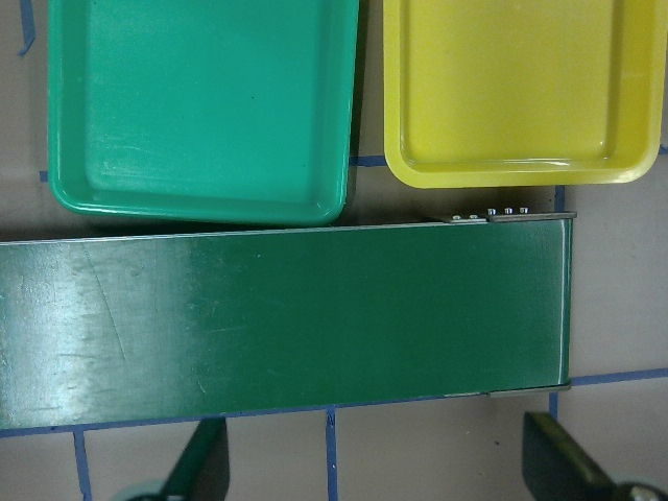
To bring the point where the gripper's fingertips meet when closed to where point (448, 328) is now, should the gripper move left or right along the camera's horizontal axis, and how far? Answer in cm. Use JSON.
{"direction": "right", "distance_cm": 8.2}

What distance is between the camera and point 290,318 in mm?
401

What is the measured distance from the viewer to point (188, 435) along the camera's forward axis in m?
0.474

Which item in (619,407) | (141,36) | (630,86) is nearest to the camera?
(141,36)

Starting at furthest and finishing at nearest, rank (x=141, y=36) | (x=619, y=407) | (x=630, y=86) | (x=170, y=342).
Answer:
(x=619, y=407), (x=630, y=86), (x=141, y=36), (x=170, y=342)

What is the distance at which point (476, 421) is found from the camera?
504 millimetres

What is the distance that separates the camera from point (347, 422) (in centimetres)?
49.0

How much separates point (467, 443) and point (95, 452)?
0.374m

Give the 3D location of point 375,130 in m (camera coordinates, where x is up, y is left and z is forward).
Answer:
(0.110, -0.033, 0.454)

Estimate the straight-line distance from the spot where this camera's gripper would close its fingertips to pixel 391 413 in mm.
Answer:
354

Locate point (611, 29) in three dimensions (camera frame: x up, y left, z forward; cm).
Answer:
(20.8, -25.9, 45.8)

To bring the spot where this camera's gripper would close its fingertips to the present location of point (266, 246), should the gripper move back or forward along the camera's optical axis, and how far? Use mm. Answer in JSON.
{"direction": "forward", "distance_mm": 231}

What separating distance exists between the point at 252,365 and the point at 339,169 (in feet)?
0.609

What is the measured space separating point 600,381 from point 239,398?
38.0 centimetres

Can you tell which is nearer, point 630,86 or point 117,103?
point 117,103

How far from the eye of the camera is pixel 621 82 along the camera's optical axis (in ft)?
1.508

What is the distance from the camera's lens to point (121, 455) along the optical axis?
47.1 cm

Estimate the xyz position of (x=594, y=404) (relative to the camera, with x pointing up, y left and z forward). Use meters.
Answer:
(-0.169, -0.274, 0.518)

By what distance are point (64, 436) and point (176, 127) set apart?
31.5cm

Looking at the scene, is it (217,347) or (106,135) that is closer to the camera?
(217,347)

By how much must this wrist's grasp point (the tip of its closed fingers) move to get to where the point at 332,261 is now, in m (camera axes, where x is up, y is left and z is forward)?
(0.048, 0.017, 0.239)

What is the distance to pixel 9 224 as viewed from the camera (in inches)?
17.07

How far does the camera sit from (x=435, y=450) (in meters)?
0.504

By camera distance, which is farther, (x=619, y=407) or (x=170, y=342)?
(x=619, y=407)

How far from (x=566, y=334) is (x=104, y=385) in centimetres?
39.6

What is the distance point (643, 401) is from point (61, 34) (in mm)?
669

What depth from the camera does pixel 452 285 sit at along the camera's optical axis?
1.349 ft
